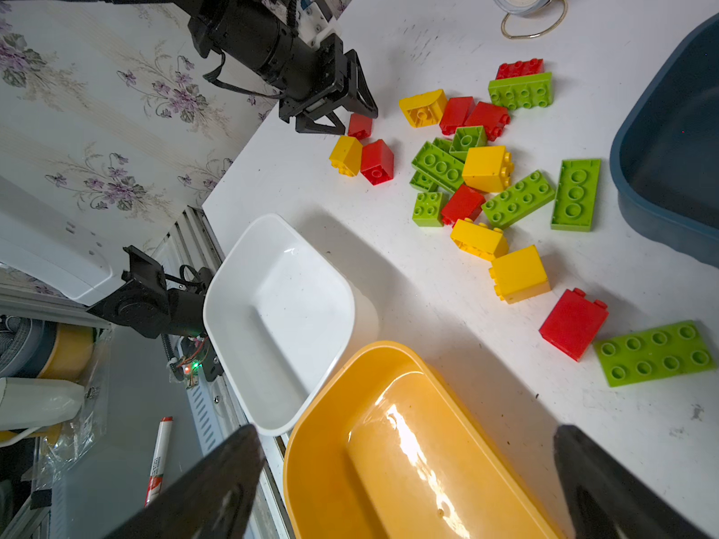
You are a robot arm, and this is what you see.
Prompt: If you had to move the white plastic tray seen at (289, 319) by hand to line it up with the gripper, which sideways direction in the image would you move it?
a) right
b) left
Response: a

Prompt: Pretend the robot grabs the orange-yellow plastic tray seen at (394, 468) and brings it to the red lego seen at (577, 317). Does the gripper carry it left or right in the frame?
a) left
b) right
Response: b

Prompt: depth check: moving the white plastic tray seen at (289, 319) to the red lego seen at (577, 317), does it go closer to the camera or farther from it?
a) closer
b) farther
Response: a

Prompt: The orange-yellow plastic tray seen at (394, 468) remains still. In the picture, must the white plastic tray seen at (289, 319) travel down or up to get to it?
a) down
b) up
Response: a

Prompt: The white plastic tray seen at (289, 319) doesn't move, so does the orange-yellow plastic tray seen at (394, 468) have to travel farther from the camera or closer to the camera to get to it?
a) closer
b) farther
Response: b

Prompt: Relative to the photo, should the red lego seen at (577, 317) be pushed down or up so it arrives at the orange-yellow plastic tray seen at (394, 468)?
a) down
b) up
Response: a

